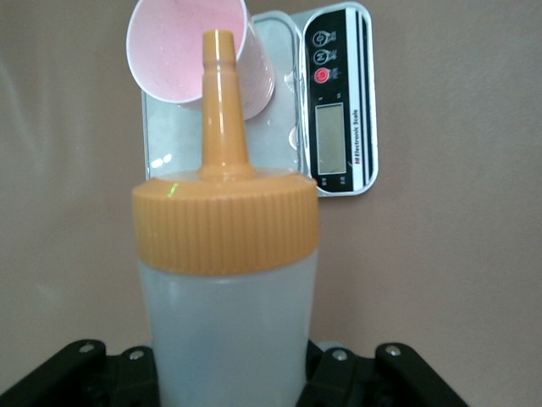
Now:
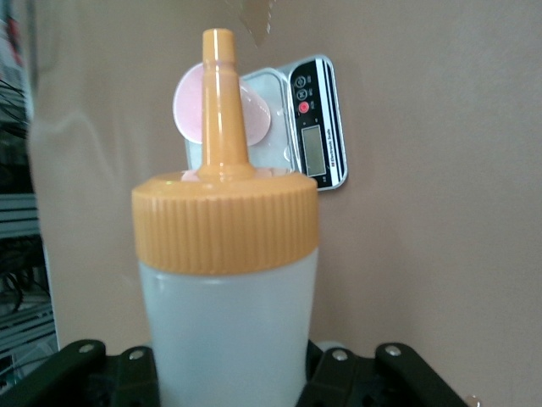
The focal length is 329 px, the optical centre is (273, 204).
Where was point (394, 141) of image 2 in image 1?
[443, 136]
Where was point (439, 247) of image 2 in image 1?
[492, 287]
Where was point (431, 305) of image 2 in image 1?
[472, 364]
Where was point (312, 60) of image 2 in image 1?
[342, 9]
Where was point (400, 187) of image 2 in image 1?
[444, 201]
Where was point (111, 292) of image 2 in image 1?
[20, 306]
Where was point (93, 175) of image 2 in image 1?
[5, 143]
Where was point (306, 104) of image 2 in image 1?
[326, 71]
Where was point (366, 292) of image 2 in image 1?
[381, 339]
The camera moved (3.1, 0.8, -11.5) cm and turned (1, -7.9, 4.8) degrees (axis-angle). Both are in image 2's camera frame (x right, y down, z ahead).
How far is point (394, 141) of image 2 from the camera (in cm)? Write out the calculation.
Same point in image 1: (443, 136)
Lens distortion: small
With the camera's turn undone = (443, 136) rotated by (-1, 7.9, -4.8) degrees = (498, 119)
Parallax in x = 498 - 394 = 104 px
Pixels from centre = 498 - 273 = 225 px
Depth = (focal length × move right - pixels from centre × move ahead) / parallax = (329 × 3.1 - 225 × (-11.5)) / 104 = (1019.9 - (-2587.5)) / 104 = 3607.4 / 104 = 34.7 cm
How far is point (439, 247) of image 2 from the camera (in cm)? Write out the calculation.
Same point in image 1: (492, 287)
Lens distortion: small
With the camera's turn undone = (492, 287) rotated by (-1, 7.9, -4.8) degrees = (573, 280)
Parallax in x = 573 - 439 = 134 px
Pixels from centre = 573 - 273 = 300 px
Depth = (focal length × move right - pixels from centre × move ahead) / parallax = (329 × 3.1 - 300 × (-11.5)) / 134 = (1019.9 - (-3450)) / 134 = 4469.9 / 134 = 33.4 cm
